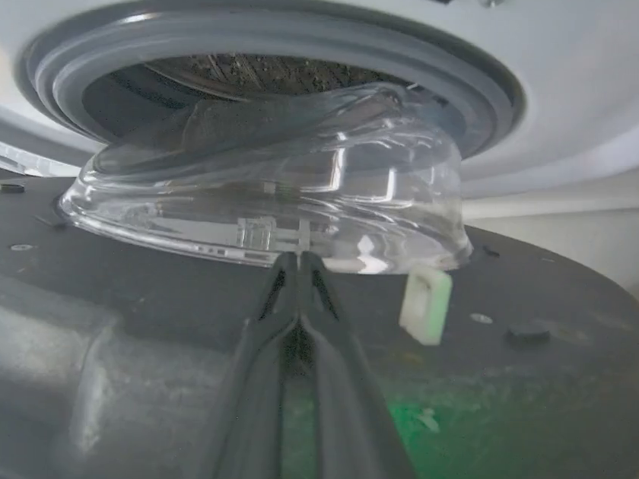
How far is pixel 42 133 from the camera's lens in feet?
0.944

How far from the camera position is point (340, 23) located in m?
0.134

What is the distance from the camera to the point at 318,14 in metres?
0.131

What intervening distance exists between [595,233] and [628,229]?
4.4cm

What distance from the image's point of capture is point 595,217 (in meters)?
0.545

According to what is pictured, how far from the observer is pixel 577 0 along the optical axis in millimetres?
119

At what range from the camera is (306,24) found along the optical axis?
0.437 feet

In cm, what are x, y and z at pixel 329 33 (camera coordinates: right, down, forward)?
(0.4, -7.5, 13.5)

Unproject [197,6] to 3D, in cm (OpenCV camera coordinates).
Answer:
(-4.3, -8.3, 12.8)

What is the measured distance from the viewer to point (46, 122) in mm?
266

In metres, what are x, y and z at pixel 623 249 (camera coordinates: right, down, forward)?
(0.394, 0.012, 0.507)

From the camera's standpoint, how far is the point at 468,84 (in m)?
0.159

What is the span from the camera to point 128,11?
0.434ft
